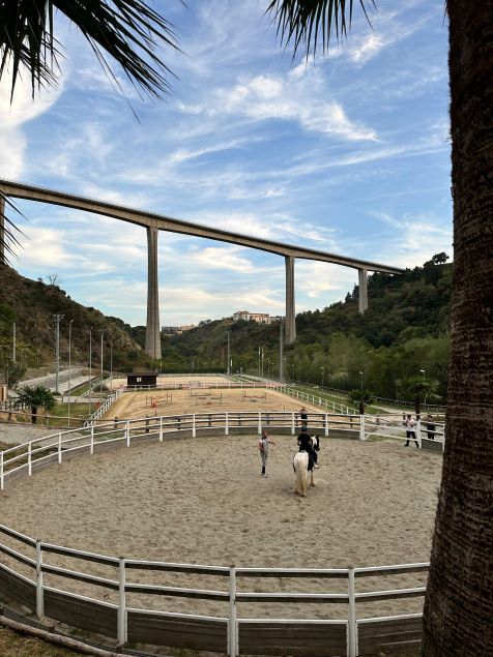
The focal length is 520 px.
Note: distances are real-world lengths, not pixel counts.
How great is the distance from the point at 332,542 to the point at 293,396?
47.8 m

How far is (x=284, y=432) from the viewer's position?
73.0 ft

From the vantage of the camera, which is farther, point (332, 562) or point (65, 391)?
point (65, 391)

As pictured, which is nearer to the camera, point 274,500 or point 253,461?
point 274,500

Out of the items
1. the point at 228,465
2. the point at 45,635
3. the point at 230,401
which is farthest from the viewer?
the point at 230,401

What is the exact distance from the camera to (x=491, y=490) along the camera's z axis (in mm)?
2328

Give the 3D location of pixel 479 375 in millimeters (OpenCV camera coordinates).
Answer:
(1080, 217, 2404)

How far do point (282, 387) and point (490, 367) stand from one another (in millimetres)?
65811

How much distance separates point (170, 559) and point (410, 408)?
1615 inches

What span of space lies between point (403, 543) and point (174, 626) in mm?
5262

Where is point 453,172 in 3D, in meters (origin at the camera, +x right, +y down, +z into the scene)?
(1.05, -0.80, 2.63)

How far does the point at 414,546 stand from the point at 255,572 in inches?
194

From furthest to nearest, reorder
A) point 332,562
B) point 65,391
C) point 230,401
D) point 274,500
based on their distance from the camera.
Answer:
point 65,391 > point 230,401 > point 274,500 > point 332,562

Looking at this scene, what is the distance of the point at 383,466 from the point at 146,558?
9517 millimetres

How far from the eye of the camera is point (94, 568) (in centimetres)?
824

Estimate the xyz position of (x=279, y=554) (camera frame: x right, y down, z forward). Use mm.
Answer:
(552, 3821, 8758)

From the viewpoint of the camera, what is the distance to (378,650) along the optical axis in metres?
5.53

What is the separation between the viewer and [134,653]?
17.6 ft

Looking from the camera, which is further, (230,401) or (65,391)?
(65,391)

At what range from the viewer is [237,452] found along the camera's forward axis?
1811 cm

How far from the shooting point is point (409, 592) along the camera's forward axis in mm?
5258

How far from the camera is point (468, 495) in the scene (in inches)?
96.0

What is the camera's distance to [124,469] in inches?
603
